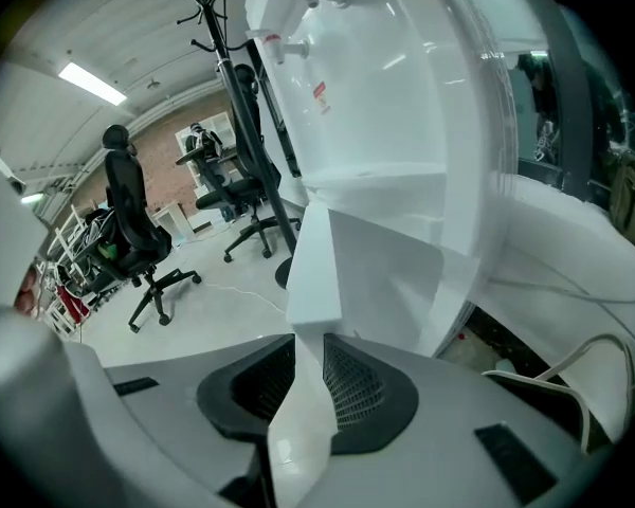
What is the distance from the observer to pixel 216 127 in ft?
7.298

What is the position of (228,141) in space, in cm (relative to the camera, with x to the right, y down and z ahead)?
(-169.4, -219.7, 243.1)

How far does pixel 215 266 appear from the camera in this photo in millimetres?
1174

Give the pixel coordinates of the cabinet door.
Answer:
(320,267)

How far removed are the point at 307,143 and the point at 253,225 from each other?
1063 mm

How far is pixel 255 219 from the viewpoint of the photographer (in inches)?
45.20

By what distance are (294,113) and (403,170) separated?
0.779 feet

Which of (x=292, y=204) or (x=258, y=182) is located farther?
(x=292, y=204)

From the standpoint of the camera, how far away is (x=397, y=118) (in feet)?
0.360

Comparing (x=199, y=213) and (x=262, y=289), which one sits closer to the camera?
(x=262, y=289)

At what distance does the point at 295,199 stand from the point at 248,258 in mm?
891

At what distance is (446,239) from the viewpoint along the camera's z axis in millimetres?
107

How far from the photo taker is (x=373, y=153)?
0.160 m

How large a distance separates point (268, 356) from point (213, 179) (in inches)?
41.74

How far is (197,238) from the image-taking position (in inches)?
90.89

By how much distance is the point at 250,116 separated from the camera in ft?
1.507

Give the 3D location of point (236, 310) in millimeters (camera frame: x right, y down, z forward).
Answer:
(-389, 275, 688)

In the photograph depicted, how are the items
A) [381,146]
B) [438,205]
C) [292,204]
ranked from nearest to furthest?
[438,205] → [381,146] → [292,204]
